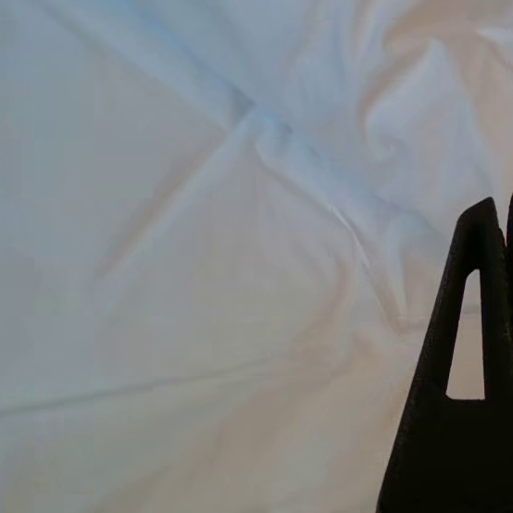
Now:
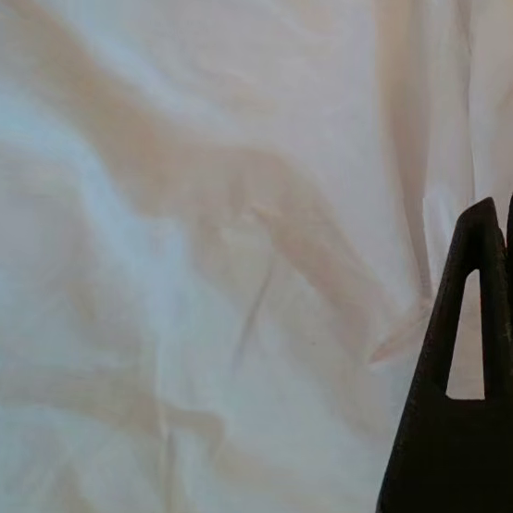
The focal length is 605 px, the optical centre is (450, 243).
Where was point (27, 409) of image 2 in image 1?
[472, 144]
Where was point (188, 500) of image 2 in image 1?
out of view
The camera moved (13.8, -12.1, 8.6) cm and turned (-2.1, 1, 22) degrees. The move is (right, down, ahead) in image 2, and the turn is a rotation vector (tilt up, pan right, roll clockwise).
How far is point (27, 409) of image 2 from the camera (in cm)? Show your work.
In image 1: (472, 144)
Lens distortion: too large to triangulate
Depth ≈ 21.7 cm
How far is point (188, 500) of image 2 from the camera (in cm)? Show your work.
In image 1: out of view, so can't triangulate
Depth ≈ 22.2 cm
